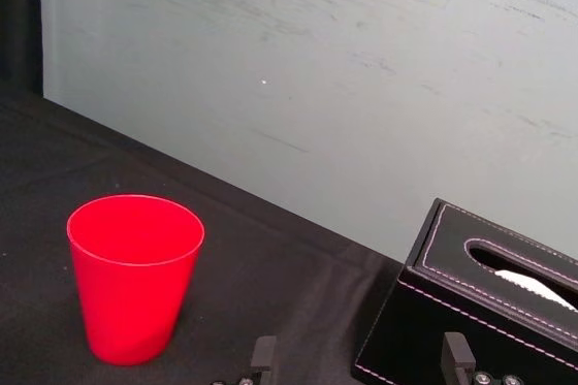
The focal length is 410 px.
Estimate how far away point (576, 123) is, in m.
0.57
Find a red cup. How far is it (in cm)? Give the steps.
Location: (136, 243)
Edges: (129, 195), (158, 353)
Apparent span = √((158 − 129)² + (353 − 195)²) = 161 px
Physical span ≈ 9.2 cm
Depth = focal length × physical span / apparent span = 410 × 9.2 / 161 = 23.4 cm
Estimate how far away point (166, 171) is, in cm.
42.4
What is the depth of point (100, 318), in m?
0.20
